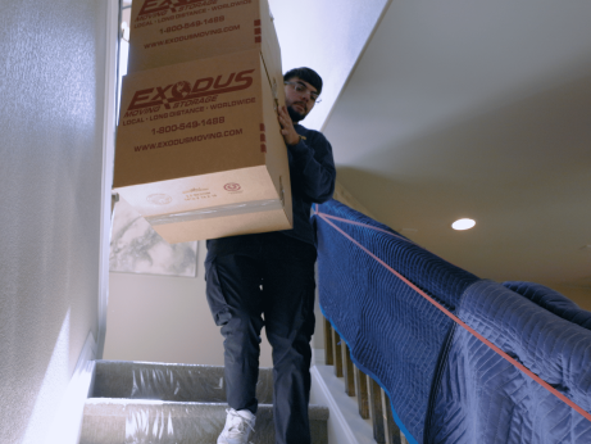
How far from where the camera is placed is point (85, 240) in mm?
1551

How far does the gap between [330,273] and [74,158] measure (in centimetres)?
95

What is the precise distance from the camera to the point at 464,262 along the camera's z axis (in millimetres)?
4341

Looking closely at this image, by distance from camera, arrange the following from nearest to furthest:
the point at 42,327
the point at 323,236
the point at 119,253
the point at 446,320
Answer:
the point at 446,320 < the point at 42,327 < the point at 323,236 < the point at 119,253

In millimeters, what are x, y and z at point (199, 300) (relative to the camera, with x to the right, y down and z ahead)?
(-670, 545, 3405)

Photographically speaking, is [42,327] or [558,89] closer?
[42,327]

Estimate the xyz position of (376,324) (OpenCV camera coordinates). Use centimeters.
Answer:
(20, 25, 126)

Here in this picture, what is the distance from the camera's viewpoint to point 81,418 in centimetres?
147

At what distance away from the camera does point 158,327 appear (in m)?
3.28

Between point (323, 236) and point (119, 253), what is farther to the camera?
point (119, 253)

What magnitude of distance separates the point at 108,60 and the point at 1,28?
108cm

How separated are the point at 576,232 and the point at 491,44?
221cm

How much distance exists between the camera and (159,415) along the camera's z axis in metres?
1.52

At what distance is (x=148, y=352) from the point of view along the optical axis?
10.5 feet

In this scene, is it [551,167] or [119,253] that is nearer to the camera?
[551,167]

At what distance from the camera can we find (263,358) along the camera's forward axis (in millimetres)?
3453

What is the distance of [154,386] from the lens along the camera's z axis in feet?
5.95

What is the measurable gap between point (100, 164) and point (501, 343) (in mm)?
1524

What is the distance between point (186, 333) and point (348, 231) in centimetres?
211

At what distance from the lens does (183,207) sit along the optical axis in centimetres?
110

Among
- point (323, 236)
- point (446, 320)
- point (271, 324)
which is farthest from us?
point (323, 236)

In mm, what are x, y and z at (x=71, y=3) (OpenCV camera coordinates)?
(-536, -521, 1154)

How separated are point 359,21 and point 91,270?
1.37 metres
